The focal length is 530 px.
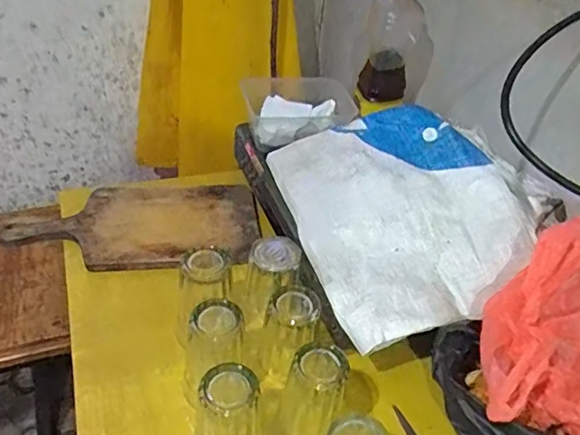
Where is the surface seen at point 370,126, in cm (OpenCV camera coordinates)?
(11.8, -13.3, 78.4)

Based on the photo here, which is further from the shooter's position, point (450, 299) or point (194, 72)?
point (194, 72)

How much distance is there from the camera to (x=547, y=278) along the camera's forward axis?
0.57 metres

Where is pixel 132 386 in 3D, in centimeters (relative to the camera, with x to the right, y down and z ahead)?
(-18.3, 19.6, 61.8)

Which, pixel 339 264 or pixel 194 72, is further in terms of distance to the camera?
pixel 194 72

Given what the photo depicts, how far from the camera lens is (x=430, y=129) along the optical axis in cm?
76.1

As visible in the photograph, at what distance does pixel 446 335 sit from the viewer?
0.58 meters

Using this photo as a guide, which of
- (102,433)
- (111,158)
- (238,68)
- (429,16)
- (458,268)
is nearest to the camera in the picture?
(102,433)

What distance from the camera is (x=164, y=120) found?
1.17m

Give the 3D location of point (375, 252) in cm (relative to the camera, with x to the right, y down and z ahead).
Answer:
(10.5, 4.4, 65.8)

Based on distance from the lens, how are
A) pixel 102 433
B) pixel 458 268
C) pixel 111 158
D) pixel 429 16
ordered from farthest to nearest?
pixel 111 158, pixel 429 16, pixel 458 268, pixel 102 433

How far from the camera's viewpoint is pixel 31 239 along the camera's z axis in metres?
0.77

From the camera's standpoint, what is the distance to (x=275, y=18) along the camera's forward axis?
1023 millimetres

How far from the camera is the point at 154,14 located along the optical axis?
999 mm

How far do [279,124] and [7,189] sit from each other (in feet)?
2.50

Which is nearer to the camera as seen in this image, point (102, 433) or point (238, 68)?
point (102, 433)

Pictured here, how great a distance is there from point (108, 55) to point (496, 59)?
2.495 ft

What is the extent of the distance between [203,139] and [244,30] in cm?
26.9

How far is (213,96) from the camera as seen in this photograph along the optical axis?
1.13 metres

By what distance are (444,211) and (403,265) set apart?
0.309 ft

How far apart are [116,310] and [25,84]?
609 millimetres

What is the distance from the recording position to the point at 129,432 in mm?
578

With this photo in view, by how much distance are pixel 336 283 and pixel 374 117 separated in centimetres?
29.1
